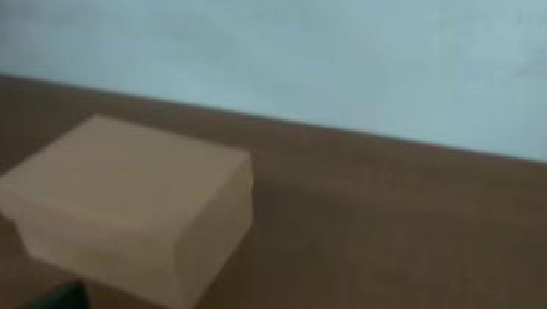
Could you estimate how far the surface at <347, 146> is from the camera? A rough figure will do. Tell me briefly.
69 cm, roughly.

Could you estimate how far the surface at <91, 2> is from the camera? A rough figure will do. Tell me briefly.
74 cm, roughly.

Could you estimate how far the surface at <87, 149> is from the camera? A rough figure will do. Tell me briefly.
51 cm, roughly.

Could you estimate how far the surface at <315, 140> is from the camera? A rough figure will do. Tell me briefly.
70 cm, roughly.

Could you estimate how far the surface at <415, 34> is from the camera? A rough figure will do. Tell me briefly.
60 cm, roughly.

